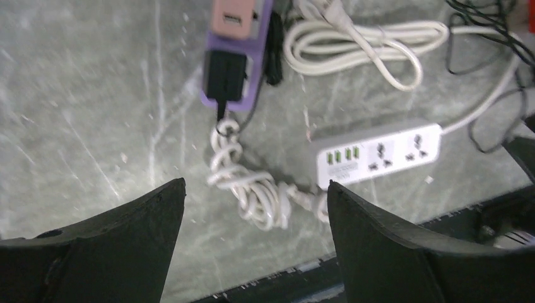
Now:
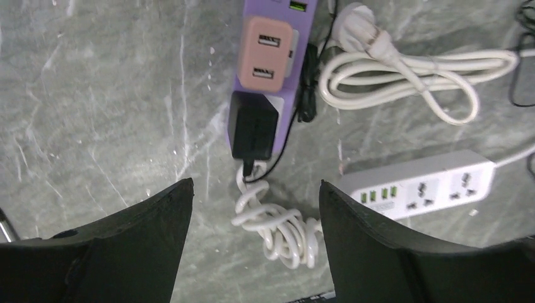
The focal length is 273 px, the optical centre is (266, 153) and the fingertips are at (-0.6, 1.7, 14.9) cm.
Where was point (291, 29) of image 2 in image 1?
out of view
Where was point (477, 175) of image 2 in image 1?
[427, 137]
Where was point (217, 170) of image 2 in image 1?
[192, 135]
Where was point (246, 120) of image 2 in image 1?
[218, 63]
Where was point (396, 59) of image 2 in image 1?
[348, 25]
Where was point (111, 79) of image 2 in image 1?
[89, 41]
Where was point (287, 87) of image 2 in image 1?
[255, 47]
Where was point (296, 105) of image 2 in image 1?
[264, 68]
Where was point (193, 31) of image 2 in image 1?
out of view
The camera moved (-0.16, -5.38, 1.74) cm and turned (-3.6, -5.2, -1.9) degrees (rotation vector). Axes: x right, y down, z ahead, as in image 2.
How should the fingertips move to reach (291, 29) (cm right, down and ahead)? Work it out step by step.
Match in image 1: out of view, so can't triangulate
Depth ≈ 15.2 cm
Right of the camera = (x − centre x) × depth / focal length = (291 − 266) × 15.2 / 273 = 1.4 cm
Down from the camera = (y − centre y) × depth / focal length = (29 − 153) × 15.2 / 273 = -6.9 cm
From the fingertips = (right, down, depth) − fingertips = (1.4, -6.9, 15.2) − (-0.6, 1.7, 14.9) = (2.0, -8.6, 0.3) cm
Between the fingers? no
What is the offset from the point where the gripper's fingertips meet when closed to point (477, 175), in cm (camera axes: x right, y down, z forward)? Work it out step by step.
Match in image 1: (427, 137)
Lens distortion: small
With the camera's turn undone = (427, 137) rotated by (3.6, 5.2, 1.9) degrees = (464, 124)
Disparity in y = 124 − 175 = -51 px
Pixels from centre = 124 − 153 = -29 px
Depth = (focal length × move down − pixels from centre × move ahead) / disparity = (273 × (-5.38) − (-29) × 1.74) / (-51) = (-1468.74 − (-50.46)) / (-51) = -1418.28 / (-51) = 27.8 cm
Right of the camera ≈ 21.7 cm
Down from the camera ≈ 2.3 cm
From the fingertips = (right, down, depth) − fingertips = (21.7, 2.3, 27.8) − (-0.6, 1.7, 14.9) = (22.3, 0.6, 12.9) cm
Between the fingers? no
